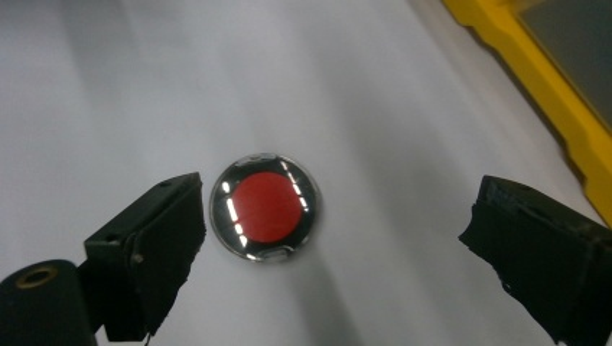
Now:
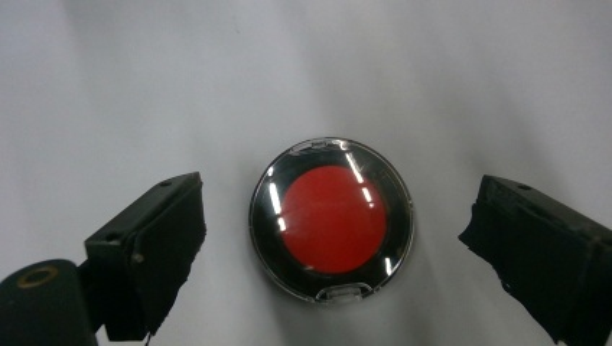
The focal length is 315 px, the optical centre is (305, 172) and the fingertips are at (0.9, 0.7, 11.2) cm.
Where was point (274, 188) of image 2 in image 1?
[225, 189]
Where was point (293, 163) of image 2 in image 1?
[238, 171]
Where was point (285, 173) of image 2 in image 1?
[232, 179]
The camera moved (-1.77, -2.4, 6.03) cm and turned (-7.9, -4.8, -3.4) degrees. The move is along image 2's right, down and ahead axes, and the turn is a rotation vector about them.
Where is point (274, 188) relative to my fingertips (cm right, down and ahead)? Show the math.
In image 1: (225, 189)
Lens distortion: small
Corrected for the turn = (225, 189) rotated by (7.9, 4.8, 3.4) degrees = (253, 142)
Parallax in y = 142 - 188 = -46 px
Pixels from centre = 142 - 172 = -30 px
Depth = (focal length · move down - pixels from centre · move ahead) / parallax = (315 · (-2.4) - (-30) · 6.03) / (-46) = (-756 - (-180.9)) / (-46) = -575.1 / (-46) = 12.5 cm
Right of the camera = (x - centre x) · depth / focal length = (274 - 305) · 12.5 / 315 = -1.2 cm
Down from the camera = (y - centre y) · depth / focal length = (188 - 172) · 12.5 / 315 = 0.6 cm
Offset = (right, down, depth) - fingertips = (-1.2, 0.6, 12.5) - (0.9, 0.7, 11.2) = (-2.1, -0.1, 1.3) cm
Would closing now pinch that exact spot? maybe
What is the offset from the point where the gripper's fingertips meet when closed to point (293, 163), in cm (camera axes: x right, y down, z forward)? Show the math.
In image 1: (238, 171)
Lens distortion: small
Corrected for the turn = (238, 171) rotated by (7.9, 4.8, 3.4) degrees = (266, 124)
Parallax in y = 124 - 163 = -39 px
Pixels from centre = 124 - 172 = -48 px
Depth = (focal length · move down - pixels from centre · move ahead) / parallax = (315 · (-2.4) - (-48) · 6.03) / (-39) = (-756 - (-289.44)) / (-39) = -466.56 / (-39) = 12.0 cm
Right of the camera = (x - centre x) · depth / focal length = (293 - 305) · 12.0 / 315 = -0.5 cm
Down from the camera = (y - centre y) · depth / focal length = (163 - 172) · 12.0 / 315 = -0.3 cm
Offset = (right, down, depth) - fingertips = (-0.5, -0.3, 12.0) - (0.9, 0.7, 11.2) = (-1.4, -1.0, 0.8) cm
Would closing now pinch that exact spot? maybe
